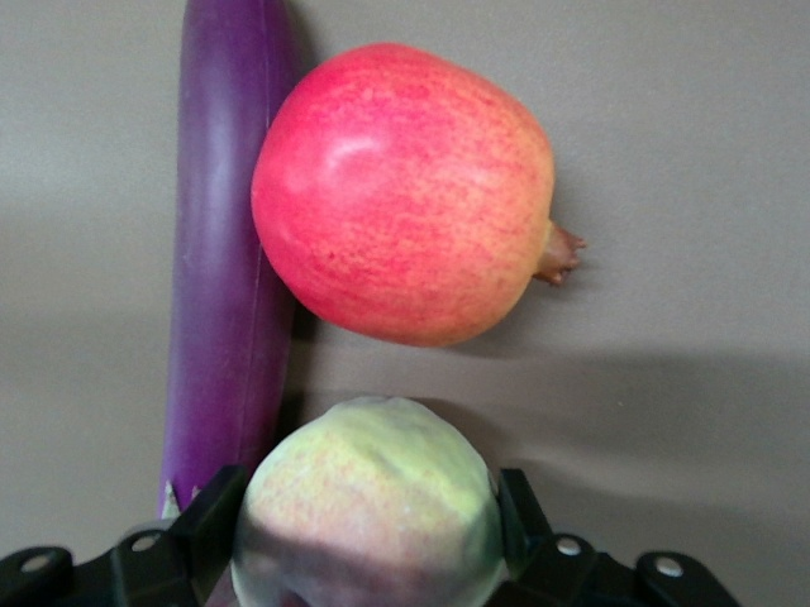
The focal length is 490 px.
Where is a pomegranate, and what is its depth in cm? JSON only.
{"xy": [403, 177], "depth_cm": 9.8}
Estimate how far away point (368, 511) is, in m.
0.119
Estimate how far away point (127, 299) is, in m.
0.198
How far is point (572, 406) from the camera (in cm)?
16.1
